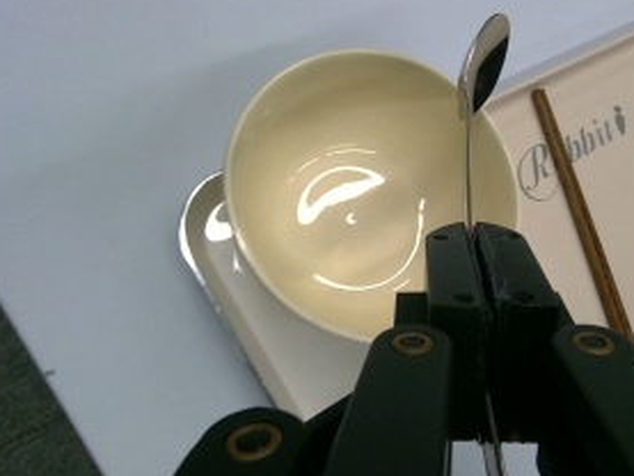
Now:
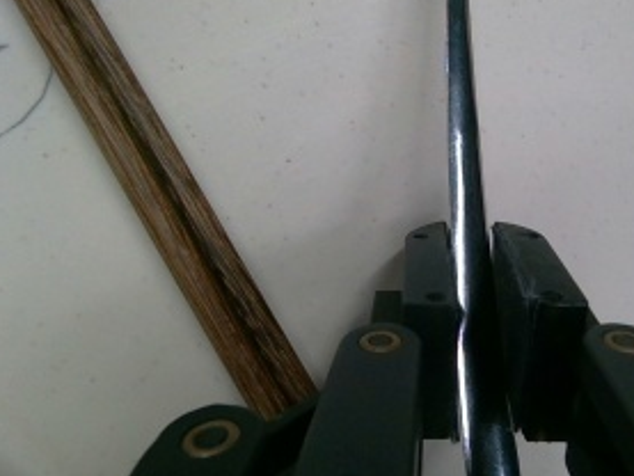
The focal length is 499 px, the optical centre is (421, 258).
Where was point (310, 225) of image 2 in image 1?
[614, 238]
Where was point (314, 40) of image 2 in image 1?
[619, 181]
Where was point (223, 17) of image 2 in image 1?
[596, 172]
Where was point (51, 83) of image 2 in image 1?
[558, 186]
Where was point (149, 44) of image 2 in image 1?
[579, 178]
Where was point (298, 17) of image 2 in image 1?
[615, 174]
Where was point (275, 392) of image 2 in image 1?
[606, 285]
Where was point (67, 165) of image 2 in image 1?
[560, 208]
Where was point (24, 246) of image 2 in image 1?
[550, 228]
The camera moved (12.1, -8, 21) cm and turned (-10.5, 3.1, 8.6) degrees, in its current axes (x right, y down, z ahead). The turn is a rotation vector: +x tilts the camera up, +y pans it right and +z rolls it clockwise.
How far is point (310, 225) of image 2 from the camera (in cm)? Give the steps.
In image 1: (614, 238)
Lens distortion: small
Without the rotation = (614, 238) rotated by (10.5, -3.1, -8.6) degrees = (577, 119)
Shift in x = 577 - 310 = 267 px
Pixels from centre = 577 - 421 = 156 px
Depth = (focal length * move right - pixels from centre * move ahead) / shift = (499 * 12.1 - 156 * 21) / 267 = (6037.9 - 3276) / 267 = 2761.9 / 267 = 10.3 cm
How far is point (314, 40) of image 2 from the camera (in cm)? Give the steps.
In image 1: (619, 181)
Lens distortion: small
Without the rotation = (619, 181) rotated by (10.5, -3.1, -8.6) degrees = (577, 58)
Shift in x = 577 - 314 = 263 px
Pixels from centre = 577 - 421 = 156 px
Depth = (focal length * move right - pixels from centre * move ahead) / shift = (499 * 12.1 - 156 * 21) / 263 = (6037.9 - 3276) / 263 = 2761.9 / 263 = 10.5 cm
